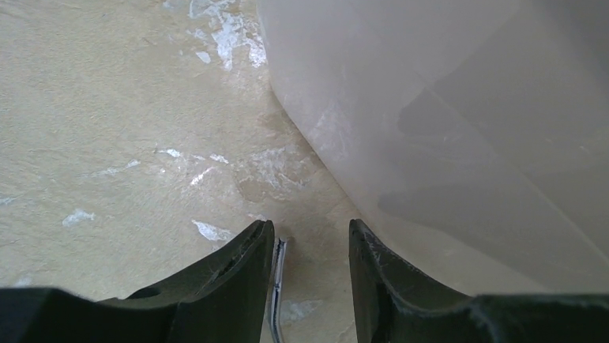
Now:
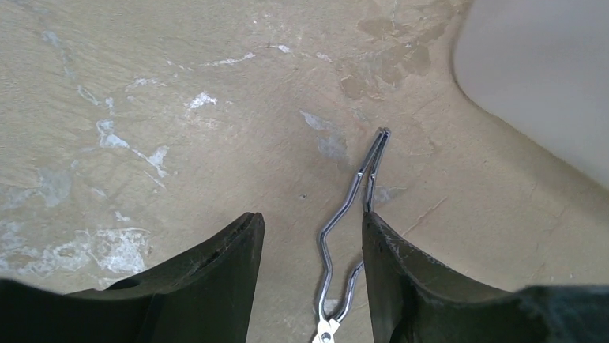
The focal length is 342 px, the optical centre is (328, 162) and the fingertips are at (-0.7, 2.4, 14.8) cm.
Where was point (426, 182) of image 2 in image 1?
[345, 291]
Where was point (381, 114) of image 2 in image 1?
[288, 216]
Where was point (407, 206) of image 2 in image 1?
[324, 322]
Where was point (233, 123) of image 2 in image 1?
[113, 240]
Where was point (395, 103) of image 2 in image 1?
[303, 202]
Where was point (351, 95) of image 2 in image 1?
[252, 197]
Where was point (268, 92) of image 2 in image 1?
[156, 201]
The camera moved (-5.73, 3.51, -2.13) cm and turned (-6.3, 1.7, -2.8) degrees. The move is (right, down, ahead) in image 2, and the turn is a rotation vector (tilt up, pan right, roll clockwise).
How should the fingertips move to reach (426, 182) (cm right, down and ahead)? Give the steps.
In image 1: (345, 291)
Lens distortion: small
Corrected for the turn = (345, 291) rotated by (6.3, -1.7, 2.8) degrees = (329, 250)
Shift in x = 329 - 426 = -97 px
Pixels from centre = 329 - 328 = 1 px
Depth = (focal length * move right - pixels from centre * move ahead) / shift = (342 * (-5.73) - 1 * (-2.13)) / (-97) = (-1959.66 - (-2.13)) / (-97) = -1957.53 / (-97) = 20.2 cm
Right of the camera = (x - centre x) * depth / focal length = (426 - 328) * 20.2 / 342 = 5.8 cm
Down from the camera = (y - centre y) * depth / focal length = (182 - 162) * 20.2 / 342 = 1.2 cm
From the fingertips = (right, down, depth) - fingertips = (5.8, 1.2, 20.2) - (-0.7, 2.4, 14.8) = (6.5, -1.2, 5.4) cm
Between the fingers? no
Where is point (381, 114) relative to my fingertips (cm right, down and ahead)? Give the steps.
In image 1: (288, 216)
Lens distortion: small
Corrected for the turn = (288, 216) rotated by (6.3, -1.7, 2.8) degrees = (276, 176)
Shift in x = 276 - 381 = -105 px
Pixels from centre = 276 - 328 = -52 px
Depth = (focal length * move right - pixels from centre * move ahead) / shift = (342 * (-5.73) - (-52) * (-2.13)) / (-105) = (-1959.66 - 110.76) / (-105) = -2070.42 / (-105) = 19.7 cm
Right of the camera = (x - centre x) * depth / focal length = (381 - 328) * 19.7 / 342 = 3.1 cm
Down from the camera = (y - centre y) * depth / focal length = (114 - 162) * 19.7 / 342 = -2.8 cm
From the fingertips = (right, down, depth) - fingertips = (3.1, -2.8, 19.7) - (-0.7, 2.4, 14.8) = (3.8, -5.2, 4.9) cm
Between the fingers? no
